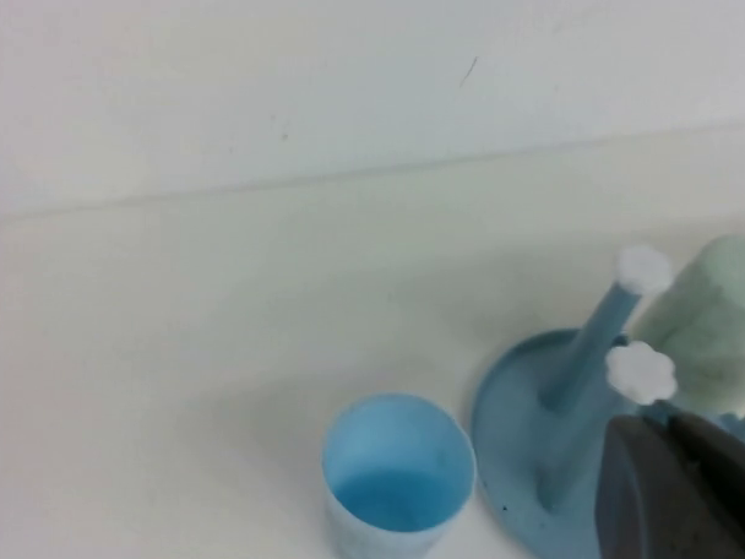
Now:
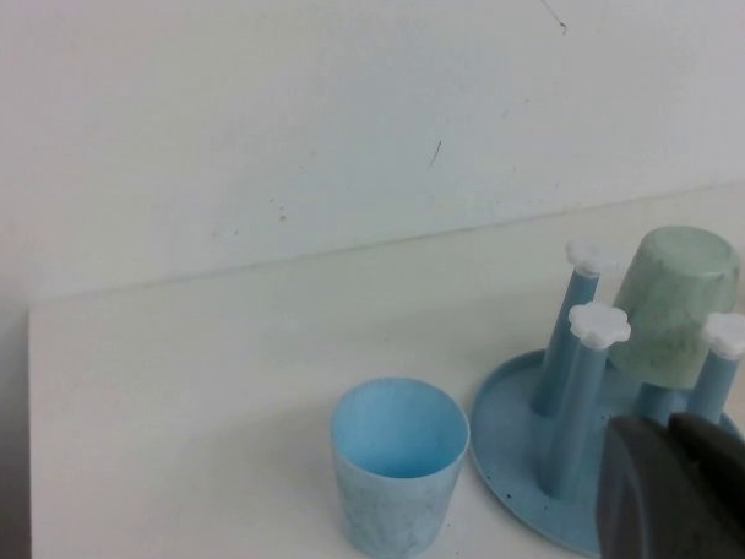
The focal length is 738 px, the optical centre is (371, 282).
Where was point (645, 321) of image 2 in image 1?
[684, 345]
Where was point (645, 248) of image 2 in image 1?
[703, 263]
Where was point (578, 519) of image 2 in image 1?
[576, 542]
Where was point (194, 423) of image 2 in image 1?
[173, 388]
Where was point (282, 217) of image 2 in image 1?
[285, 139]
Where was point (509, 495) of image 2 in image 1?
[505, 507]
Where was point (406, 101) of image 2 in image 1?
[443, 17]
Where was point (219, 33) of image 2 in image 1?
out of view
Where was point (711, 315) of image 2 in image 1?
out of view
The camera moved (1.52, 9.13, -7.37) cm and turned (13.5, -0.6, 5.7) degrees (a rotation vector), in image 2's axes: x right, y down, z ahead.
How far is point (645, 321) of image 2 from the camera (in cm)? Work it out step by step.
Same point in image 1: (684, 345)
Lens distortion: small
With the camera's turn undone = (684, 345) rotated by (-13.5, 0.6, -5.7) degrees = (721, 493)
Shift in y = 493 - 321 = 172 px
Pixels from centre = 493 - 282 = 211 px
Depth = (focal length · move down - pixels from centre · move ahead) / shift = (738 · 9.13 - 211 · (-7.37)) / 172 = (6737.94 - (-1555.07)) / 172 = 8293.01 / 172 = 48.2 cm
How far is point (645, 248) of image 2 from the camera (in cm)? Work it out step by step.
Same point in image 1: (703, 263)
Lens distortion: small
With the camera's turn undone = (703, 263) rotated by (-13.5, 0.6, -5.7) degrees = (723, 405)
Shift in y = 405 - 248 = 157 px
Pixels from centre = 405 - 282 = 123 px
Depth = (focal length · move down - pixels from centre · move ahead) / shift = (738 · 9.13 - 123 · (-7.37)) / 157 = (6737.94 - (-906.51)) / 157 = 7644.45 / 157 = 48.7 cm
